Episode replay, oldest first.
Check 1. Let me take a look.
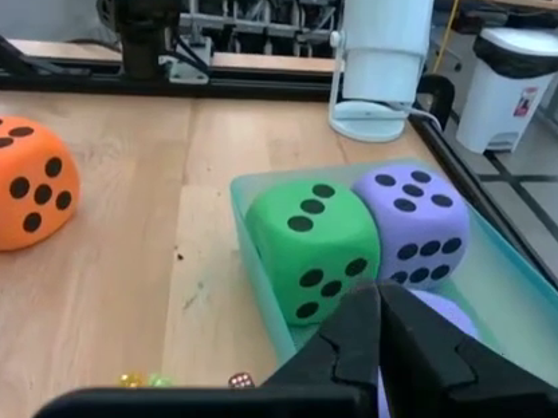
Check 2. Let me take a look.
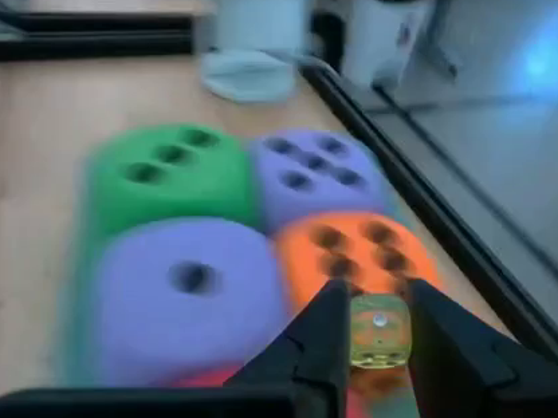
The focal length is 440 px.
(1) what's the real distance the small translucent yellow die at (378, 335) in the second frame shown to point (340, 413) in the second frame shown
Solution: ~0.026m.
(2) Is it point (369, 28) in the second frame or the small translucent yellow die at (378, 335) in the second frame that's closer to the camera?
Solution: The small translucent yellow die at (378, 335) in the second frame.
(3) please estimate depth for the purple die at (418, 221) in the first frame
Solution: ~0.302m.
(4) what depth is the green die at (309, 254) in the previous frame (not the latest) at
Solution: ~0.279m.
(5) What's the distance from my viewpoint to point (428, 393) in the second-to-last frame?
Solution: ~0.062m.
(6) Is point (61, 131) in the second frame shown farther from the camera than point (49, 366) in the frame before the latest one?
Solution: Yes.
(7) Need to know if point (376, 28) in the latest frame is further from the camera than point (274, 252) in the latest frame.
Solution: Yes.
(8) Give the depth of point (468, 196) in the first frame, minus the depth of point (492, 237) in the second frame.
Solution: -1.103m.
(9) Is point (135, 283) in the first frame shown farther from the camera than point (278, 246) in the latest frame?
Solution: Yes.
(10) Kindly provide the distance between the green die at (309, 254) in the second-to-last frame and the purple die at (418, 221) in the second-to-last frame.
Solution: ~0.085m.
